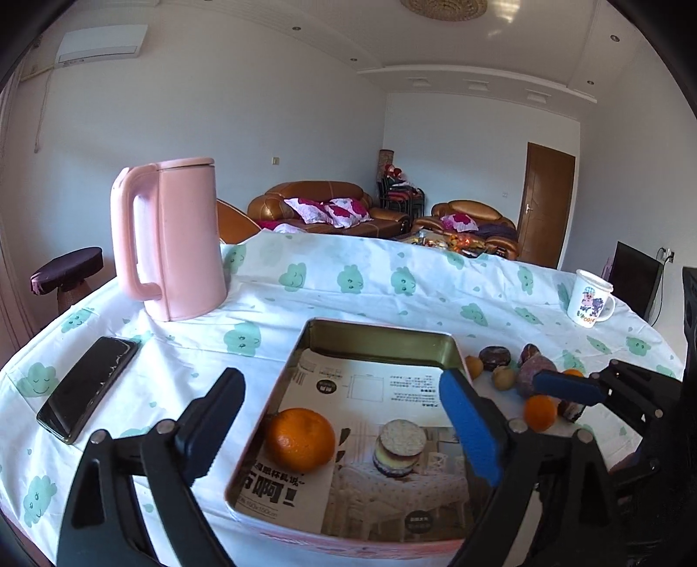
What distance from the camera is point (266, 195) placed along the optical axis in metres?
2.60

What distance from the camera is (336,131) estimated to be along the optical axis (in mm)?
3264

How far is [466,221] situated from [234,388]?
380.3cm

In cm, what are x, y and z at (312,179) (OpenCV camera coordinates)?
(-37.7, -155.2, 321.1)

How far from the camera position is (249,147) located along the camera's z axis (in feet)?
7.58

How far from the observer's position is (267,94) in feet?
7.20

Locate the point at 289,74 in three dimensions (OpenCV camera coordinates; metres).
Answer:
(-0.602, -2.633, 2.266)

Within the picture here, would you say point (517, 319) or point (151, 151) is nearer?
point (517, 319)

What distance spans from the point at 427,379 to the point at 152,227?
0.36 metres

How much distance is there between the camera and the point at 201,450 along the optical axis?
2.56 inches

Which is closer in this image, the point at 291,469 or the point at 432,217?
the point at 291,469

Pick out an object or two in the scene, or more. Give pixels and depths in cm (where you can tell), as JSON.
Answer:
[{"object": "pink kettle", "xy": [174, 240], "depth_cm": 28.5}, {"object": "black phone", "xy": [87, 388]}, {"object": "metal tin", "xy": [375, 334], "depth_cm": 26.4}, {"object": "white mug", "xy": [588, 303]}]

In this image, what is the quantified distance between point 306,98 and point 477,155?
2819 mm

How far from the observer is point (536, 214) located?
3.29m

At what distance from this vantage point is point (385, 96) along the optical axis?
12.735 feet

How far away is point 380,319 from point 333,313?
6.5cm

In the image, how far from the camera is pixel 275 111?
2.37m

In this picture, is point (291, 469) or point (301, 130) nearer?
point (291, 469)
